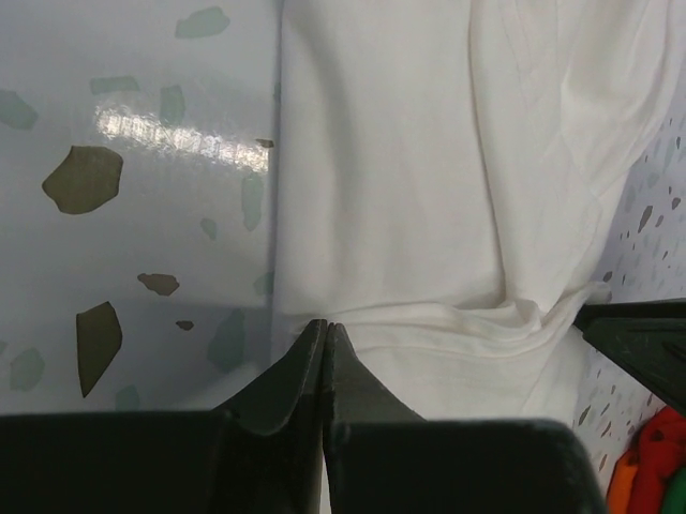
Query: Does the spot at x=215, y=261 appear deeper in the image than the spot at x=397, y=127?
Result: no
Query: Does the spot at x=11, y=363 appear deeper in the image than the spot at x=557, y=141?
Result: no
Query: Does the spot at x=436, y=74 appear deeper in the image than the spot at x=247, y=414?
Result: yes
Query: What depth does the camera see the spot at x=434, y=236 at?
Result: The camera sees the spot at x=434, y=236 at a depth of 17.4 centimetres.
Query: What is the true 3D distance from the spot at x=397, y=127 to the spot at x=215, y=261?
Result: A straight line from the spot at x=397, y=127 to the spot at x=215, y=261 would be 7.9 centimetres long.
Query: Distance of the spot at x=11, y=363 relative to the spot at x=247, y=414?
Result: The distance of the spot at x=247, y=414 from the spot at x=11, y=363 is about 7.4 centimetres.
